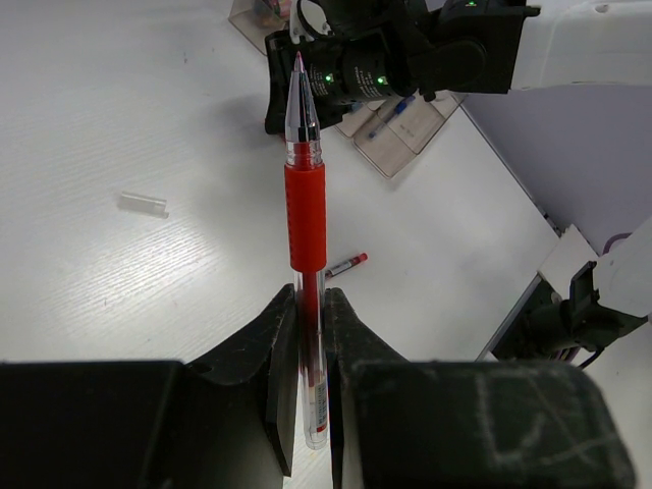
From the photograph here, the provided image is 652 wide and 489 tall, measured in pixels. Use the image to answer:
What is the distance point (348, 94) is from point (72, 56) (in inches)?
11.25

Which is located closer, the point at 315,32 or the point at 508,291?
the point at 315,32

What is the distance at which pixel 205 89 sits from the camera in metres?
0.464

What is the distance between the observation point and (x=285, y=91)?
415 mm

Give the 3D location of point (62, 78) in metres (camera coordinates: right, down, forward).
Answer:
(-0.260, -0.167, 0.384)

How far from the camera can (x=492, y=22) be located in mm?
272

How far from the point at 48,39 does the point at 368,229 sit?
0.391m

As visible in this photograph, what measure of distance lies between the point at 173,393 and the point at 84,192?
1.262 feet

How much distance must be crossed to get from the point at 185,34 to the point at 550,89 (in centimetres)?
58.8

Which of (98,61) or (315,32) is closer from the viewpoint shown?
(315,32)

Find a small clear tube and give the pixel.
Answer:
(143, 204)

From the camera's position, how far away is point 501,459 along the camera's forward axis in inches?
1.15

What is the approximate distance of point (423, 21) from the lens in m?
0.306

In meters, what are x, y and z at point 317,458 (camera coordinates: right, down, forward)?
(-0.011, 0.189, 0.358)

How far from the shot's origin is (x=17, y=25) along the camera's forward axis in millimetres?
384

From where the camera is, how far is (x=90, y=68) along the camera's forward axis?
403mm

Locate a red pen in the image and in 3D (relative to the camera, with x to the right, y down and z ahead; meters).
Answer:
(306, 204), at (-0.006, -0.012, 0.103)

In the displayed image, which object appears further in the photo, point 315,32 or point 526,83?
point 315,32

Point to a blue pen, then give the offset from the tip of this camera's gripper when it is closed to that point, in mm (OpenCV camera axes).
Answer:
[397,109], offset (114, -238, 476)

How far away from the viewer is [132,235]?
35.8 cm
